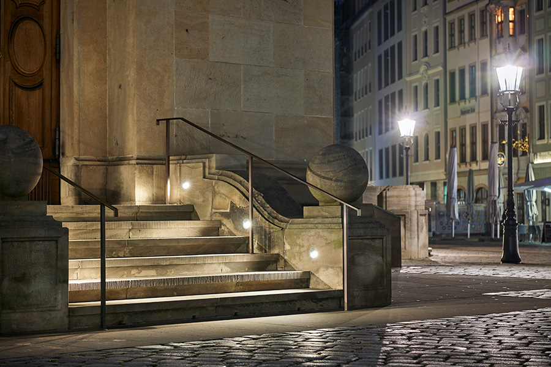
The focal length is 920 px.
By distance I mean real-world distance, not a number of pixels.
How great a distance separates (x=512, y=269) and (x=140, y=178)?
8.51 meters

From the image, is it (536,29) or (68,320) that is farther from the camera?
(536,29)

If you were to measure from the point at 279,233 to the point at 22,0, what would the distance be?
5.73 meters

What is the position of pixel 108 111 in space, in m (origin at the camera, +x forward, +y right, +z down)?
(13.98, -2.54, -1.10)

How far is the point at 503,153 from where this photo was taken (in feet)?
167

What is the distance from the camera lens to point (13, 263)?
28.0 feet

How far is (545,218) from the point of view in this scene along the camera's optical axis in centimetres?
4941

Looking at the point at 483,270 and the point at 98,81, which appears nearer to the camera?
the point at 98,81

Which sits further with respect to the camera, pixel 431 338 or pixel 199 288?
pixel 199 288

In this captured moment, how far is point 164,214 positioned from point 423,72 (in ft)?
181

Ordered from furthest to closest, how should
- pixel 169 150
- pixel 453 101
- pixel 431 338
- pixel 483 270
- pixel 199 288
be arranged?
pixel 453 101
pixel 483 270
pixel 169 150
pixel 199 288
pixel 431 338

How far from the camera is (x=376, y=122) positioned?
78000 millimetres

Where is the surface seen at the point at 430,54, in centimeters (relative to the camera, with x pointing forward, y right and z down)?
(6469, 1093, -908)

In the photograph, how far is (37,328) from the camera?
8.58 m

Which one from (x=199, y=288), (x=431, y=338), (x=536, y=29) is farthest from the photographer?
(x=536, y=29)

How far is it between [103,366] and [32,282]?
7.60 ft

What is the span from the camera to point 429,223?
42.3 m

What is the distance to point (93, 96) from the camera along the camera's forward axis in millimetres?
13898

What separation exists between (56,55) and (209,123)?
2562 mm

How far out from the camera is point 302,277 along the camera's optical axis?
10938 mm

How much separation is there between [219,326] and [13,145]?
2648mm

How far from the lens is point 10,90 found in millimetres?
13664

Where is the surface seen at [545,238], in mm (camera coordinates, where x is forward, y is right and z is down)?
(35062, 10299, 2092)
